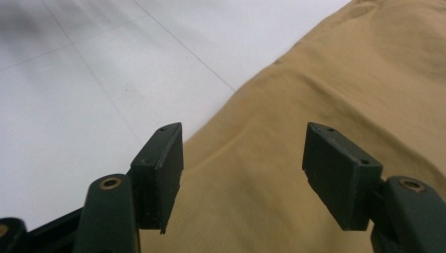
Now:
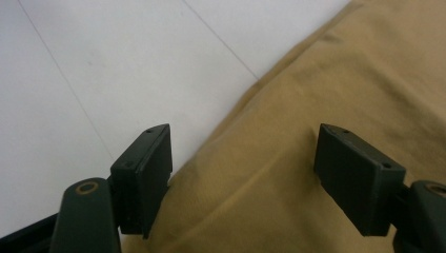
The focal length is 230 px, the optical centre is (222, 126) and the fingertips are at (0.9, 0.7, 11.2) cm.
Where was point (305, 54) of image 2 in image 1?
[263, 71]
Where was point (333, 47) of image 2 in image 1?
[281, 66]
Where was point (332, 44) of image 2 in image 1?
[280, 65]
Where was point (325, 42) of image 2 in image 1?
[276, 64]
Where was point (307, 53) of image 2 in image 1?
[265, 70]
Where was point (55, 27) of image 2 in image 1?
[103, 69]
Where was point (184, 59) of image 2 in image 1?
[188, 84]
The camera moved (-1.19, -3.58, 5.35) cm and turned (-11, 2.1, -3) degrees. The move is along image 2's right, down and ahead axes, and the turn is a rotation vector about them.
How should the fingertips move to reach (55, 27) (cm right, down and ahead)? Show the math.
In image 1: (103, 69)
Lens distortion: small
Corrected for the turn = (103, 69) rotated by (11, -2.1, 3) degrees = (87, 10)
Shift in x = 87 - 55 = 32 px
Pixels from centre = 87 - 222 = -135 px
Depth = (focal length * move right - pixels from centre * move ahead) / shift = (230 * (-1.19) - (-135) * 5.35) / 32 = (-273.7 - (-722.25)) / 32 = 448.55 / 32 = 14.0 cm
Right of the camera: about -10.3 cm
Down from the camera: about -6.1 cm
From the fingertips = (right, down, depth) - fingertips = (-10.3, -6.1, 14.0) - (0.9, 0.7, 11.2) = (-11.2, -6.8, 2.8) cm
Is that point where the fingertips would close? no
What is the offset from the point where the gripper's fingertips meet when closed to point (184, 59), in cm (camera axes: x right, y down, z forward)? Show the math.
In image 1: (188, 84)
Lens distortion: small
Corrected for the turn = (188, 84) rotated by (11, -2.1, 3) degrees = (181, 34)
Shift in y = 34 - 59 = -25 px
Pixels from centre = 34 - 126 = -92 px
Depth = (focal length * move down - pixels from centre * move ahead) / shift = (230 * (-3.58) - (-92) * 5.35) / (-25) = (-823.4 - (-492.2)) / (-25) = -331.2 / (-25) = 13.2 cm
Right of the camera = (x - centre x) * depth / focal length = (184 - 222) * 13.2 / 230 = -2.2 cm
Down from the camera = (y - centre y) * depth / focal length = (59 - 126) * 13.2 / 230 = -3.8 cm
From the fingertips = (right, down, depth) - fingertips = (-2.2, -3.8, 13.2) - (0.9, 0.7, 11.2) = (-3.1, -4.5, 2.0) cm
Is that point where the fingertips would close? no
